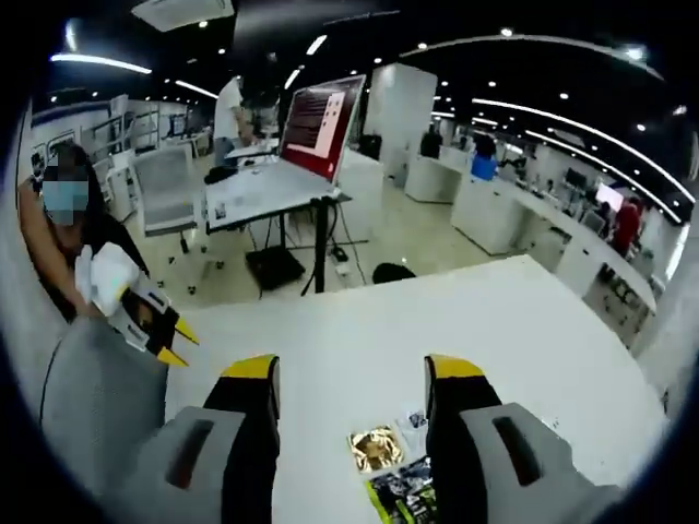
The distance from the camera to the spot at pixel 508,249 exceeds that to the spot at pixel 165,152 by 1.6 m.
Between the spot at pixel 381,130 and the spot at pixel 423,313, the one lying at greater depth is the spot at pixel 381,130.
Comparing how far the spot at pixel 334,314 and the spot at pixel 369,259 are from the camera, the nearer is the spot at pixel 334,314.
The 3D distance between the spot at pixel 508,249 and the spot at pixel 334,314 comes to 2.9 m.
